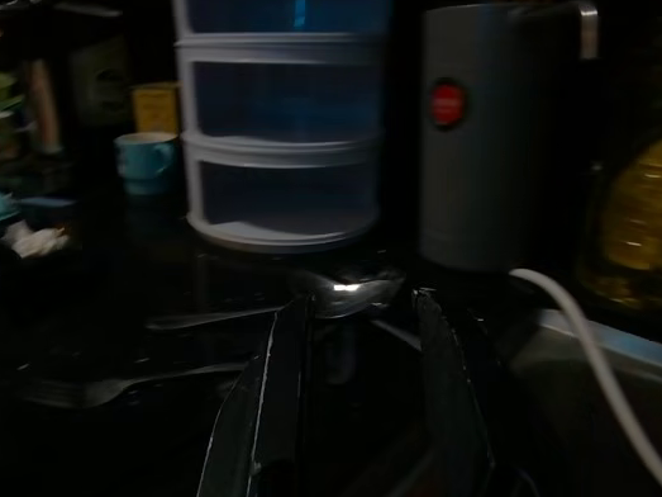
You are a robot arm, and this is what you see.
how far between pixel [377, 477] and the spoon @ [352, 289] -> 16.2 cm.
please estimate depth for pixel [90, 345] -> 36.8 cm.
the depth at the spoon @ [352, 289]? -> 42.0 cm.
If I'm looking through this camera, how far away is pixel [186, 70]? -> 50.6 cm.
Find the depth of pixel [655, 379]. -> 40.3 cm.
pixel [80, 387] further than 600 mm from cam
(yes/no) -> No.
